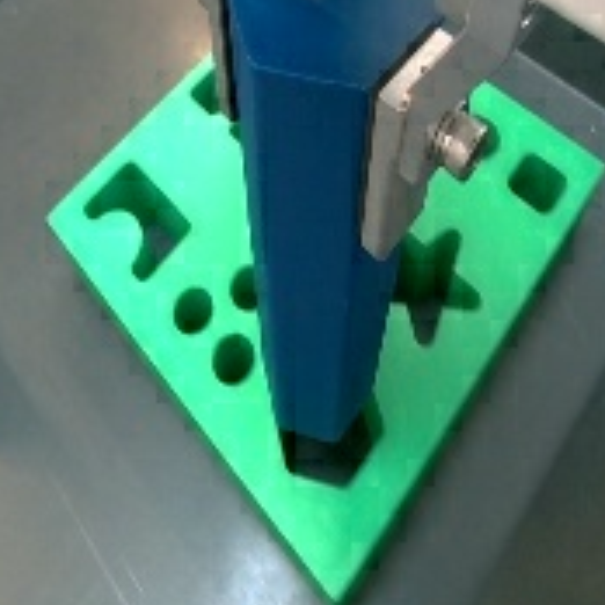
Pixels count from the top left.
farther from camera: the spot at pixel column 113, row 592 or the blue bar at column 314, row 186?
Answer: the spot at pixel column 113, row 592
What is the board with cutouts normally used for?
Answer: Fitting matching shapes into holes
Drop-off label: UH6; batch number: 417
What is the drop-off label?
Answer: The drop-off label is UH6.
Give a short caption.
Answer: Robot peg insertion task
the depth at the green block at column 377, row 502?
Answer: about 25.1 centimeters
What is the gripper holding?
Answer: The gripper is holding a long blue peg.
Which sits closer to the camera, the spot at pixel column 589, row 589 or the spot at pixel column 464, row 589, in this frame?
Answer: the spot at pixel column 589, row 589
